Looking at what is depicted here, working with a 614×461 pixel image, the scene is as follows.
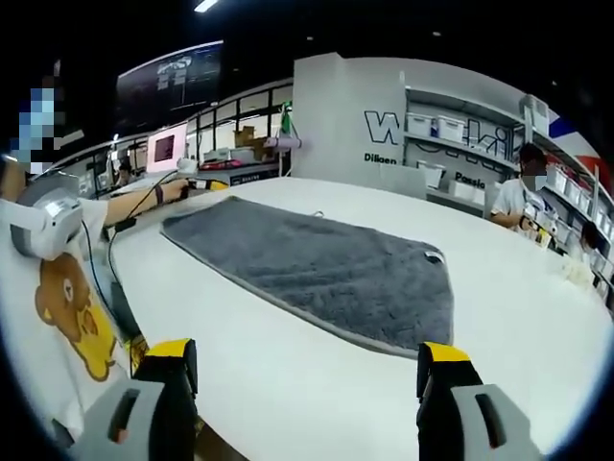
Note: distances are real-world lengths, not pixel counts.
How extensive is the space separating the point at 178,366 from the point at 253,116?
4.87 meters

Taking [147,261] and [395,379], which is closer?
[395,379]

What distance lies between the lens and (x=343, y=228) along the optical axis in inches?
19.01

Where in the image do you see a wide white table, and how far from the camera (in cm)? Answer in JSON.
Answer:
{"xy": [317, 384], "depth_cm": 16.3}

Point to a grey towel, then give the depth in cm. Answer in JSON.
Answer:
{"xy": [317, 268], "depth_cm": 33.1}

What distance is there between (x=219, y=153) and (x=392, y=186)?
260.4cm

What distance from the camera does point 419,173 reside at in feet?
4.71

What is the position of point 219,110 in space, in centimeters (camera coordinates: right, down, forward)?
(-241.0, -367.3, 412.0)

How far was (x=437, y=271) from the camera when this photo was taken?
1.047 ft

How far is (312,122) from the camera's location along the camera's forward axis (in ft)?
8.42

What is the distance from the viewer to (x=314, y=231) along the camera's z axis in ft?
1.48

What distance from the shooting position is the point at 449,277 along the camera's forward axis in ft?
1.06

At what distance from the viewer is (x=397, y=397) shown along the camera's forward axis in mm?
142

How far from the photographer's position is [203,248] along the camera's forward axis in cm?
38.4

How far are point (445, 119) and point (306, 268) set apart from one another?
6.934ft

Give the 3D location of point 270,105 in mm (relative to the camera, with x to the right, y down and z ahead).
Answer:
(-805, -2963, 3388)

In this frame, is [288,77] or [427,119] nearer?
[427,119]

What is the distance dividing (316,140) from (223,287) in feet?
9.50

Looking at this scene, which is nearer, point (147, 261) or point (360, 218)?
point (147, 261)
